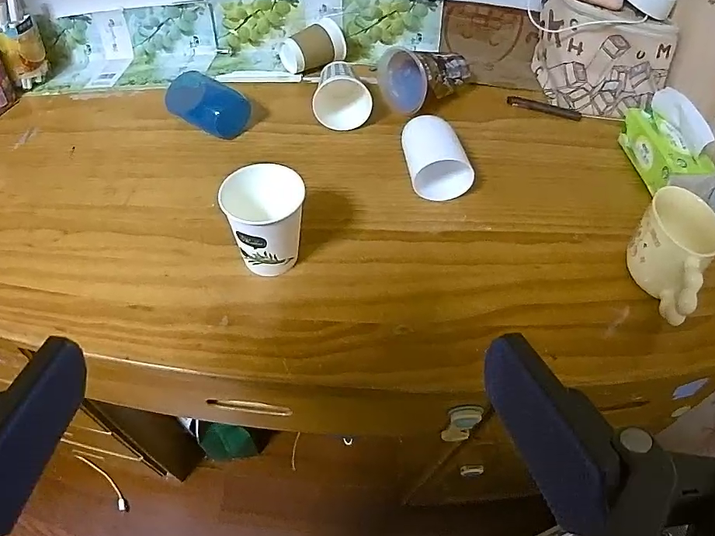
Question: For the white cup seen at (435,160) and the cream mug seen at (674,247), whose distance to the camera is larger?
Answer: The white cup sits farther back.

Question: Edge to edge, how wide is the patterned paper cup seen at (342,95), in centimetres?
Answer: Approximately 7.1 centimetres.

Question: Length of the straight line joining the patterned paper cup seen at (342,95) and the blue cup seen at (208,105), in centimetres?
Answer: Roughly 16.6 centimetres in a straight line.

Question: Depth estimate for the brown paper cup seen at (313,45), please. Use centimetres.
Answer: Close to 66.8 centimetres.

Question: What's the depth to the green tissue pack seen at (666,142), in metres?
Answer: The camera is 0.442 metres from the green tissue pack seen at (666,142).

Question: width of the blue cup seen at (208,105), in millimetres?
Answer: Maybe 65 millimetres.

